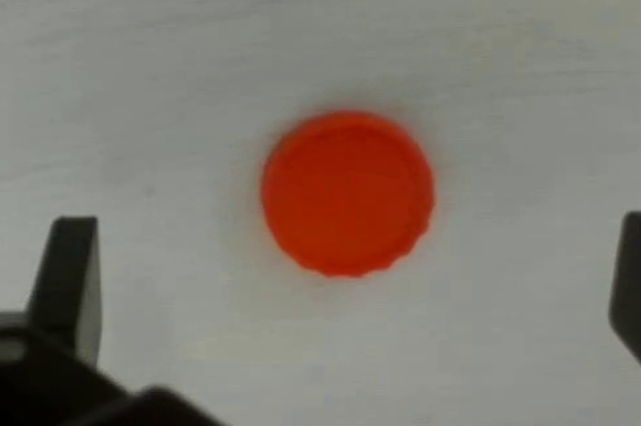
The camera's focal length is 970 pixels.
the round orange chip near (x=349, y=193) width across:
33 mm
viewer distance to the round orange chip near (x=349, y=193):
183 mm
